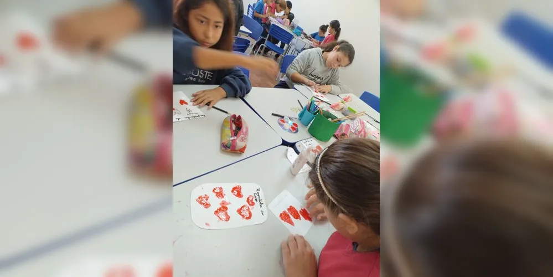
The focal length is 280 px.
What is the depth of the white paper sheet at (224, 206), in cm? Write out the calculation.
Edge pixels: (190, 206), (266, 205)
Actual size ≈ 22.5 cm
Apparent size = √((266 − 190)² + (206 − 205)²) = 76 px
Depth = focal length × actual size ÷ apparent size = 280 × 22.5 ÷ 76 = 82.9 cm
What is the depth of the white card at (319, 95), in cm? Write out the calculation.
Edge pixels: (306, 87), (330, 100)
Actual size ≈ 19.5 cm
Apparent size = √((330 − 306)² + (100 − 87)²) = 27 px
Depth = focal length × actual size ÷ apparent size = 280 × 19.5 ÷ 27 = 202.2 cm
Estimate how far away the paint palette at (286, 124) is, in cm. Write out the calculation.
Edge pixels: (278, 120), (298, 130)
Actual size ≈ 11.0 cm
Apparent size = √((298 − 278)² + (130 − 120)²) = 22 px
Depth = focal length × actual size ÷ apparent size = 280 × 11.0 ÷ 22 = 140.0 cm
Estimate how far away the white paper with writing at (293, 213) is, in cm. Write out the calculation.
Edge pixels: (275, 197), (307, 232)
Actual size ≈ 15.3 cm
Apparent size = √((307 − 275)² + (232 − 197)²) = 47 px
Depth = focal length × actual size ÷ apparent size = 280 × 15.3 ÷ 47 = 91.1 cm
